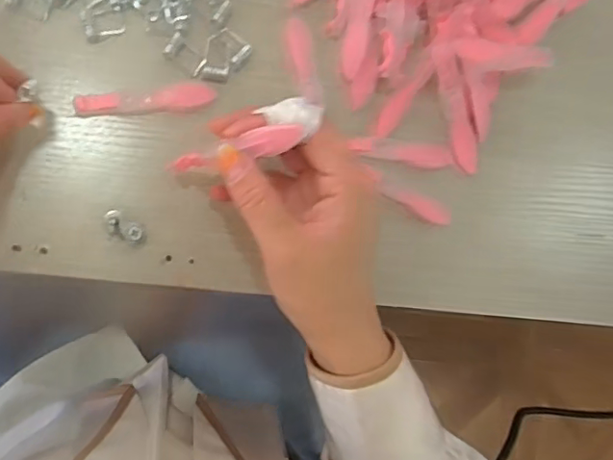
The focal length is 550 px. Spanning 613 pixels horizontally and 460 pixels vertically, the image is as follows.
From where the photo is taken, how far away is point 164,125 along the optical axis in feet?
1.019

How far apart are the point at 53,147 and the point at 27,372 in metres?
0.237

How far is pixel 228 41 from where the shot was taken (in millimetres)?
322

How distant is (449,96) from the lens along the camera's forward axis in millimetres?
353

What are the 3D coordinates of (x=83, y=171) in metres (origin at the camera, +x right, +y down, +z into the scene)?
(-0.125, -0.033, 0.298)

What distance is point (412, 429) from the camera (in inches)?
12.17

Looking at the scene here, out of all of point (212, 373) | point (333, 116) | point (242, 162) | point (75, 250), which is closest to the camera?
point (242, 162)

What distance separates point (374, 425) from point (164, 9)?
26.0 centimetres

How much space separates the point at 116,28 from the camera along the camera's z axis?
12.06 inches

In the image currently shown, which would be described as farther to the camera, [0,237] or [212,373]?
[212,373]

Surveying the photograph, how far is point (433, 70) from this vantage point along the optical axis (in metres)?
0.347

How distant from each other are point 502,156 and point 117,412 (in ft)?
1.160

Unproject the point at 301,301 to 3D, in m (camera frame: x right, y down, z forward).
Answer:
(-0.003, 0.036, 0.271)

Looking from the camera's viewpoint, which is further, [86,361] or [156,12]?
[86,361]

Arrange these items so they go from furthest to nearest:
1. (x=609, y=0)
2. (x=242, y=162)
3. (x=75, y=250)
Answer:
(x=609, y=0), (x=75, y=250), (x=242, y=162)

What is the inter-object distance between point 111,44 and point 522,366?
110.6 cm

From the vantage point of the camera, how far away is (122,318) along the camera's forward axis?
1.629ft

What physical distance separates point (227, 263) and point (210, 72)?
0.356ft

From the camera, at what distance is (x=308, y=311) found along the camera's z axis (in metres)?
0.274

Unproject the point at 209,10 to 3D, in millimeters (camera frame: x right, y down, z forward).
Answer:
(-56, -123, 319)

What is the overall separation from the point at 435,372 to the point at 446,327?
0.307ft

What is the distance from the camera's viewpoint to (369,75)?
342mm
